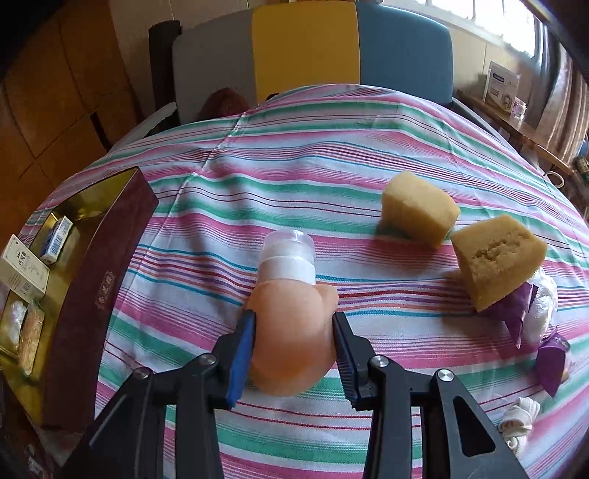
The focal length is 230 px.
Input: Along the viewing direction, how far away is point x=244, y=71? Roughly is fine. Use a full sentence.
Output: Point x=244, y=71 lies at roughly 623 mm from the camera.
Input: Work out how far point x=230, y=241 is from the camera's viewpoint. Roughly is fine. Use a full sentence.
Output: Point x=230, y=241 appears at a camera distance of 189 mm.
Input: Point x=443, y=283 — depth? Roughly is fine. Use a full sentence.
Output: Point x=443, y=283 is at a depth of 154 mm.
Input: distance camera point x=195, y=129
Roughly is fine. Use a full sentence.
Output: From the lens, point x=195, y=129 is about 351 mm away.
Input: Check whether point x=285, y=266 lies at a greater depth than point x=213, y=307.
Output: nope
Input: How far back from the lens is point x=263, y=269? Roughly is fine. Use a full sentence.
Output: The camera is separated from point x=263, y=269 by 130 mm.
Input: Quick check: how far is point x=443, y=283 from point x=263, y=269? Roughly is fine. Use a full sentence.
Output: The distance separating point x=443, y=283 and point x=263, y=269 is roughly 142 mm.
